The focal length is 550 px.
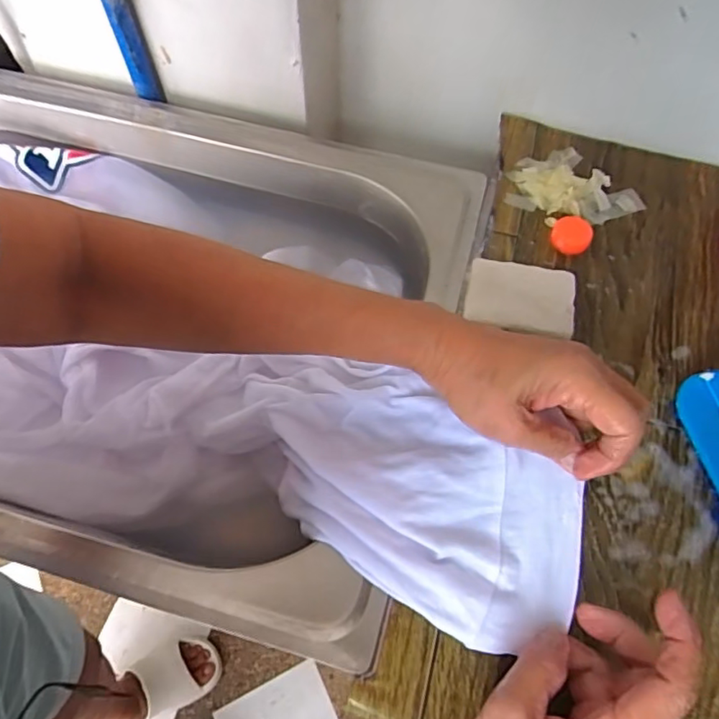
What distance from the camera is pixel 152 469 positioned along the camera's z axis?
419 millimetres

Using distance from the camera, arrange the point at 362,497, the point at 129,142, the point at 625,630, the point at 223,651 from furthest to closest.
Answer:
the point at 223,651 > the point at 129,142 > the point at 362,497 > the point at 625,630

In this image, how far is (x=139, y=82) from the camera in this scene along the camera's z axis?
1.717ft

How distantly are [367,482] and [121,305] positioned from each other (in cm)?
17.7

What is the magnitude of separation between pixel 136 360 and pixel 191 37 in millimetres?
290

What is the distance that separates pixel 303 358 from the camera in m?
0.44

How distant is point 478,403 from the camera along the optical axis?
0.989ft

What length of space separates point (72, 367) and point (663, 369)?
451mm

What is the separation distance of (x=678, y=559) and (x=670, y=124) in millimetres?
381

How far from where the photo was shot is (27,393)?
1.440 feet

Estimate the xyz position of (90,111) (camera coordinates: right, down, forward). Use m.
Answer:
(-0.257, -0.238, 0.529)

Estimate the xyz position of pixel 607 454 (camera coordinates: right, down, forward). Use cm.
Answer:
(13.2, 5.1, 29.3)

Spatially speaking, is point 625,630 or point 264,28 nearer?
point 625,630

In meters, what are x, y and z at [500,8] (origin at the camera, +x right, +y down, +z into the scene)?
(0.116, -0.290, 0.456)

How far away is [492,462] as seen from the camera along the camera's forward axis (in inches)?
12.88

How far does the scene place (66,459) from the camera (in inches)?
16.66

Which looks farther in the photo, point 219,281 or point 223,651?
point 223,651

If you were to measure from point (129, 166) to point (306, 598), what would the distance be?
1.505 ft

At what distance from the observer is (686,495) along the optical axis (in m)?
0.36

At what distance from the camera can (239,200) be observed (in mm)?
561

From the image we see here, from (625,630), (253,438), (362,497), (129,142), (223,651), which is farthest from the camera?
(223,651)

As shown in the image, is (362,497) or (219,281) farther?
(362,497)

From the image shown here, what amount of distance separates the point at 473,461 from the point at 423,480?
0.107ft
